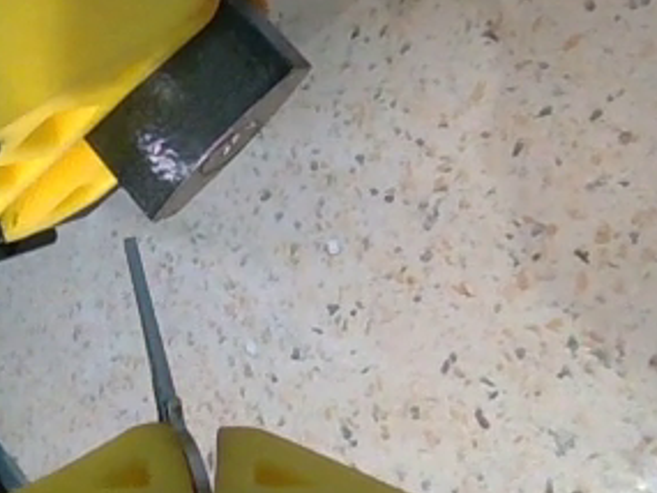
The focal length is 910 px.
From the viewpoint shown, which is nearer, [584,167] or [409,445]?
[584,167]

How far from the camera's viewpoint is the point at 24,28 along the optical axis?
105 mm

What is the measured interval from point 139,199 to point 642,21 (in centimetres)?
8.2

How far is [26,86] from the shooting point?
105 millimetres

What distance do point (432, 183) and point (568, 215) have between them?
0.03 meters

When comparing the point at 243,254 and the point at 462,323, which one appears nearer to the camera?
the point at 462,323

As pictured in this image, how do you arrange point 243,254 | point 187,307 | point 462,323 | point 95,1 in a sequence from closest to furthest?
1. point 95,1
2. point 462,323
3. point 243,254
4. point 187,307

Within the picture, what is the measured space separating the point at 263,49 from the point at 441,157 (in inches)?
2.66

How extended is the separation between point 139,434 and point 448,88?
0.11 meters

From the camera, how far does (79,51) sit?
0.352ft

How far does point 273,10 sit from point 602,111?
0.10 metres

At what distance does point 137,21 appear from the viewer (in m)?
0.11

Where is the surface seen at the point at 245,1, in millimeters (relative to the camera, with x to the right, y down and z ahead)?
(-11, -34, 121)

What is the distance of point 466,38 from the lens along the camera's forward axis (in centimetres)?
17.3

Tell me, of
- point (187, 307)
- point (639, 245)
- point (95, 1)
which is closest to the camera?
point (95, 1)

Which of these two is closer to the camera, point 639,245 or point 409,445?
point 639,245

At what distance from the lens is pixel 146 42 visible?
111 millimetres

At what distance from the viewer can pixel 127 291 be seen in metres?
0.29

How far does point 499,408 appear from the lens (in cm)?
16.6

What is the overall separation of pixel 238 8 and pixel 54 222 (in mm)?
56

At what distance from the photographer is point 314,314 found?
0.685 feet

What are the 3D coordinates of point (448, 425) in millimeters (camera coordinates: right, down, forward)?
(21, 32, 176)

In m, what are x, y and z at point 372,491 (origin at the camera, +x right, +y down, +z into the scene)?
(0.003, 0.020, 0.080)
